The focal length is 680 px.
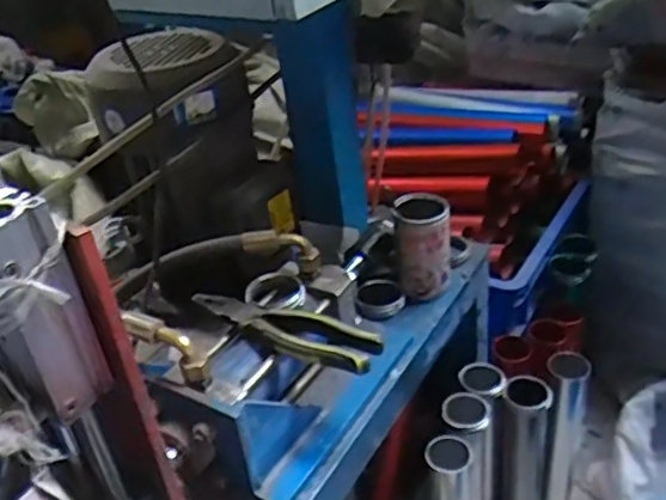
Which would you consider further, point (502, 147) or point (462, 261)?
point (502, 147)

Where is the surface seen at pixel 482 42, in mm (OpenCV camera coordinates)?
(299, -415, 1364)

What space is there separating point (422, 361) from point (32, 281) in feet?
1.601

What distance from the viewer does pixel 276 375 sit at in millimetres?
629

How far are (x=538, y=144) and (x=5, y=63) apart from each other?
1.380m

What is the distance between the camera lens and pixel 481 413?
842mm

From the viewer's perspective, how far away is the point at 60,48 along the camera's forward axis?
2.299 metres

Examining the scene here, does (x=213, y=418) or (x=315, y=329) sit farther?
(x=315, y=329)

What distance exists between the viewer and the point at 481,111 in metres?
1.113

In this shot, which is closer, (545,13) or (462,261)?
(462,261)

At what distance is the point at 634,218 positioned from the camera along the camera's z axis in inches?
41.22

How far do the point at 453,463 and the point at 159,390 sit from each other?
15.38 inches

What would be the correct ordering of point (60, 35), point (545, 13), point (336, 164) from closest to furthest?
point (336, 164) → point (545, 13) → point (60, 35)

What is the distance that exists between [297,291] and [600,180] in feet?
2.065

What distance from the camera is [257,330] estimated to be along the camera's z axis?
63.2 centimetres

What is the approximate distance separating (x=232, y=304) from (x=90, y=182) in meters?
0.647

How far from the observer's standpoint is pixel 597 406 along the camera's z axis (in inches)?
45.12

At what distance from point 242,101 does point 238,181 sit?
4.07 inches

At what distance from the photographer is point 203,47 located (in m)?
0.802

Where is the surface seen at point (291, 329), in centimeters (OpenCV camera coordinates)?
(-4.0, 7.5, 64.6)

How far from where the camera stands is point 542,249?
3.204 ft

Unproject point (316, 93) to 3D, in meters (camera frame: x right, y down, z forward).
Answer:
(-0.018, -0.171, 0.747)

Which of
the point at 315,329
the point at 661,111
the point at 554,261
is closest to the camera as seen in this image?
the point at 315,329
